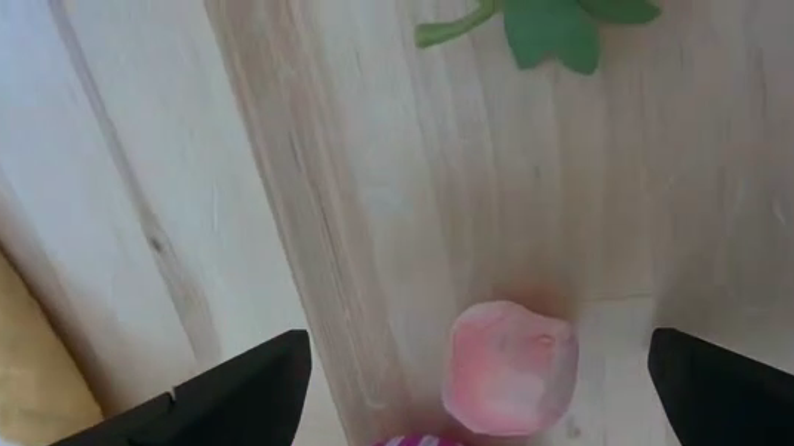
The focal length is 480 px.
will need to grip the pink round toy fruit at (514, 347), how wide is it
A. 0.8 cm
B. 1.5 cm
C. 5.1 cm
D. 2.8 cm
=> D. 2.8 cm
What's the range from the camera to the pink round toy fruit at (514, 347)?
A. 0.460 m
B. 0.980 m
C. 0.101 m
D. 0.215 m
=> C. 0.101 m
